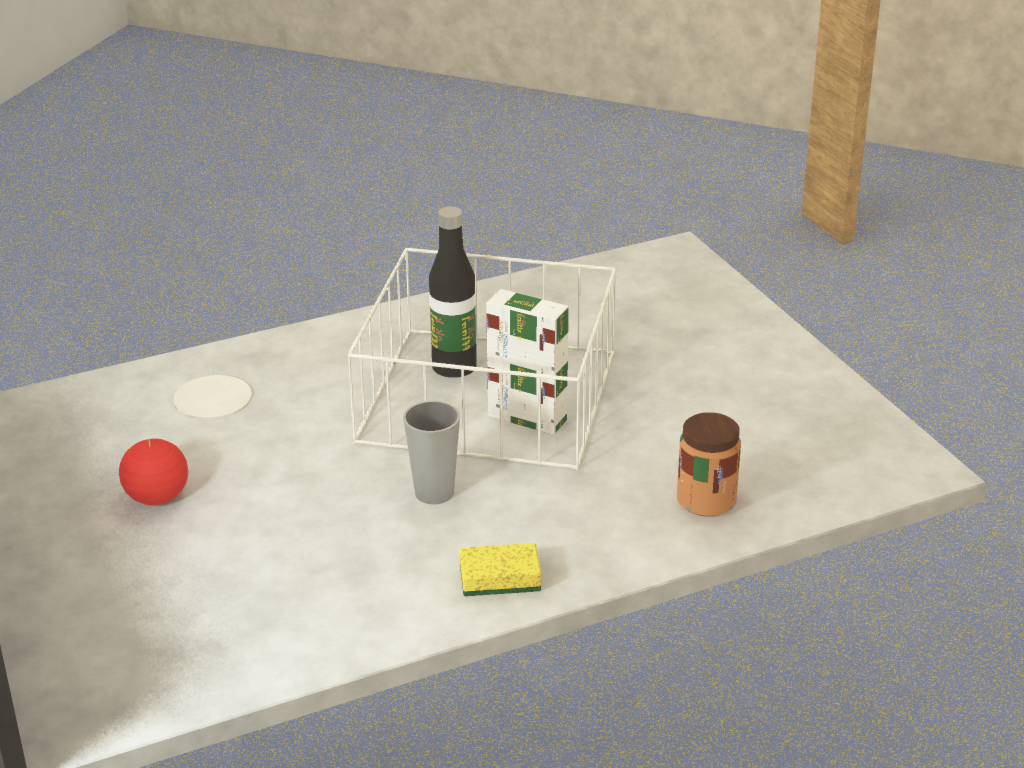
Question: Can you tell me which is farther away, the point at <938, 353> or the cup at <432, 449>?
[A] the point at <938, 353> [B] the cup at <432, 449>
Answer: A

Question: What's the range from the camera to the sponge at <500, 569>?
[A] 1.3 metres [B] 3.0 metres [C] 0.8 metres [D] 2.0 metres
Answer: D

Question: Give the depth of the coaster at <212, 397> relative to the camera.
[A] 1.4 metres [B] 2.3 metres
Answer: B

Question: Which of the point at <283, 540> and the point at <494, 710> is the camera farther from?
[A] the point at <494, 710> [B] the point at <283, 540>
Answer: A

Question: What's the depth of the point at <407, 198> in this frame?
[A] 9.0 metres [B] 4.7 metres
Answer: B

